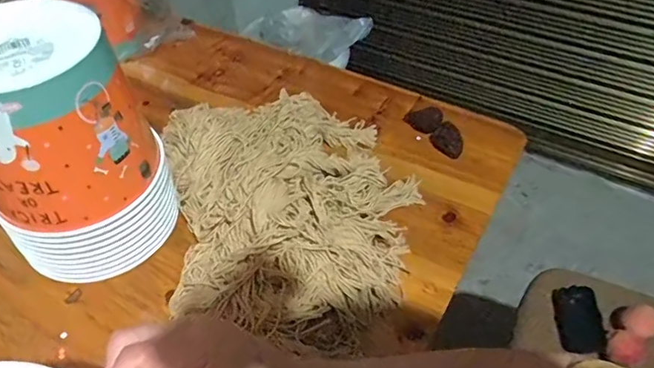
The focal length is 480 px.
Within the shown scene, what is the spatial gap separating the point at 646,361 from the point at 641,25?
59.4 centimetres

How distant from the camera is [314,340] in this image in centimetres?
40.0

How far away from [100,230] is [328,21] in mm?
1051

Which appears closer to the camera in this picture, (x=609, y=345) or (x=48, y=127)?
(x=48, y=127)

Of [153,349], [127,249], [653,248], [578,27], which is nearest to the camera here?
[153,349]

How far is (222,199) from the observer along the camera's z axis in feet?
1.492

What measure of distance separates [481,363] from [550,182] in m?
1.278

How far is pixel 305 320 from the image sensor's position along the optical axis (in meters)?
0.391

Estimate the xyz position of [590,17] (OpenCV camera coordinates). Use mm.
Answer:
(152, -96, 300)

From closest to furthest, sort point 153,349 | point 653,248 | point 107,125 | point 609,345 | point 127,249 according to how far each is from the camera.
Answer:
1. point 153,349
2. point 107,125
3. point 127,249
4. point 609,345
5. point 653,248

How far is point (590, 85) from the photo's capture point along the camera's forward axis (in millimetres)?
386

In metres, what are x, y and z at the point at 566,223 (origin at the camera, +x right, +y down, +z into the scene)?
(0.703, 0.121, 1.478)

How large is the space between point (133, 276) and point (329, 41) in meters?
0.965

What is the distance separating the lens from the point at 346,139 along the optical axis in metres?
0.592

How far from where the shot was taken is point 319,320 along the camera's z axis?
39.7cm

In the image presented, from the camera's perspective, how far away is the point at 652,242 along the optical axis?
1.383 meters

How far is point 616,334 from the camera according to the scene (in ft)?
2.342

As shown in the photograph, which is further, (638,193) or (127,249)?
(638,193)

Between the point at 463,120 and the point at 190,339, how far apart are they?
0.464m

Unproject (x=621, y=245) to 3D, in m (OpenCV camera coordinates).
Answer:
(0.843, 0.183, 1.448)

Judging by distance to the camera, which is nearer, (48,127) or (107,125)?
(48,127)

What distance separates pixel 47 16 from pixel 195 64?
33.2cm

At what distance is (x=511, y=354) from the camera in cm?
35.9
